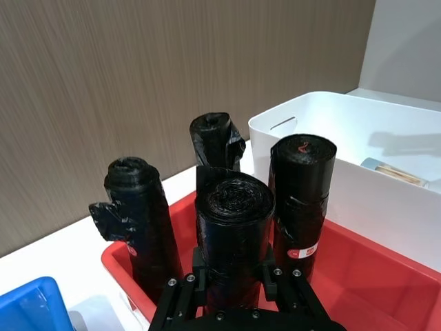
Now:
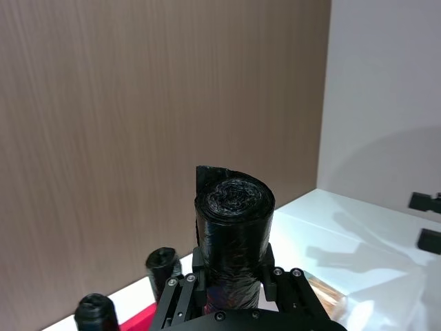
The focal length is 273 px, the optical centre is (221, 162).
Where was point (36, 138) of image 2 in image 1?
out of view
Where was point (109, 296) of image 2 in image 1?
hidden
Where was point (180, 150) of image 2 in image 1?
[211, 16]
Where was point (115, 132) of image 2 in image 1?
out of view
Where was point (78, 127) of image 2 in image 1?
out of view
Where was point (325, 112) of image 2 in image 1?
out of view
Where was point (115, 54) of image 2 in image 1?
out of view
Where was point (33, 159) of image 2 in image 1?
out of view
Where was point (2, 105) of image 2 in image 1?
out of view
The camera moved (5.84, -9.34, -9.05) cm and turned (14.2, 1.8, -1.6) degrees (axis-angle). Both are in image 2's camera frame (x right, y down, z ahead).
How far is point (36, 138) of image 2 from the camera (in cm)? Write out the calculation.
Same point in image 1: out of view, so can't triangulate
Depth by eye ≈ 38.7 cm
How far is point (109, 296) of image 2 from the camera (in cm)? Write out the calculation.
Same point in image 1: hidden, so can't triangulate
Depth by eye ≈ 51.2 cm
